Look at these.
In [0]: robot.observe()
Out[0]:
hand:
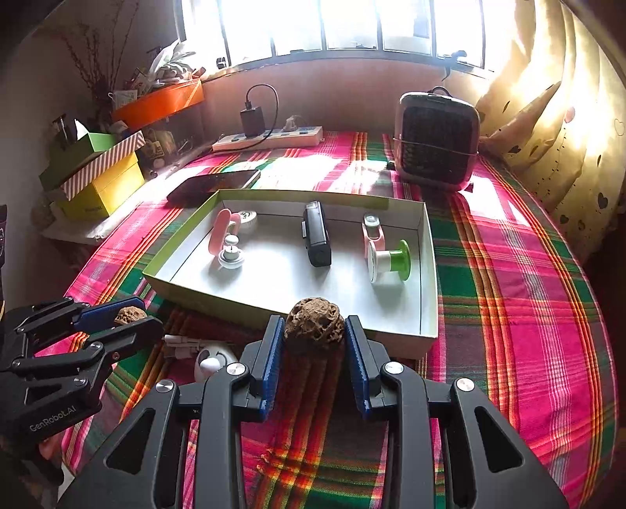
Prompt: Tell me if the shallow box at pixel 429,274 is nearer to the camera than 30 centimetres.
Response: yes

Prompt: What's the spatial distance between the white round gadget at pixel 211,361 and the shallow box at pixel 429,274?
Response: 16.9 centimetres

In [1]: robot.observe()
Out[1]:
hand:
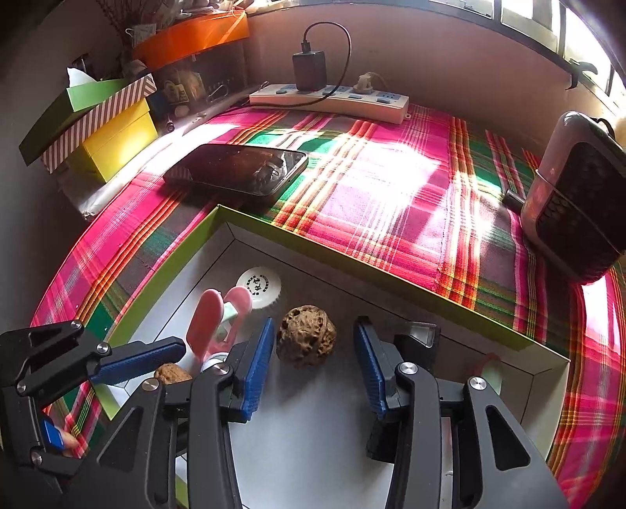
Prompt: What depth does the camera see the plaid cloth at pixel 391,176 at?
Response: 20.5 centimetres

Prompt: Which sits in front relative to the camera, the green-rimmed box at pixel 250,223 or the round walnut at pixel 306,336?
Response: the round walnut

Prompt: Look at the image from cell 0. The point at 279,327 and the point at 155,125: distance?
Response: 66.6 centimetres

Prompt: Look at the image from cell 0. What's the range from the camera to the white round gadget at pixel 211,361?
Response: 13.8 centimetres

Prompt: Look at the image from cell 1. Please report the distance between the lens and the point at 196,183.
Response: 21.0 centimetres

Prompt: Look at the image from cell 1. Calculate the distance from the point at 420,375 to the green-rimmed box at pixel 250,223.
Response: 12.1 centimetres

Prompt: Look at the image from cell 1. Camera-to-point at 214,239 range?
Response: 15.5 centimetres

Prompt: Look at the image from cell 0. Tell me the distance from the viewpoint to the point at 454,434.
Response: 5.1 centimetres

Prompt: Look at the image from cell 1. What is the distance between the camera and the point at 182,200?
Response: 21.6 centimetres

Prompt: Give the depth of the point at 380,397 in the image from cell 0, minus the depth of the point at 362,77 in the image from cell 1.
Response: -21.0 centimetres

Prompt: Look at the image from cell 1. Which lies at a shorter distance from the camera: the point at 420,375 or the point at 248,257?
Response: the point at 420,375

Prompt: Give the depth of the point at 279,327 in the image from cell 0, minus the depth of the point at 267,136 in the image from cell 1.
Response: -16.2 centimetres

